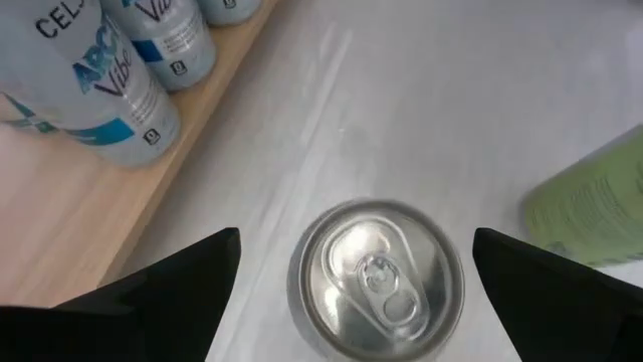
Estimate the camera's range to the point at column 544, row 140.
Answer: 26.0 cm
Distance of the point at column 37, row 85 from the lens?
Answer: 12.8 cm
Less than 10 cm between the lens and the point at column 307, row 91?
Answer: No
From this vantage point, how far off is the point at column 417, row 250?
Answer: 10.7 cm
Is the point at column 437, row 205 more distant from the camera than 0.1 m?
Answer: Yes
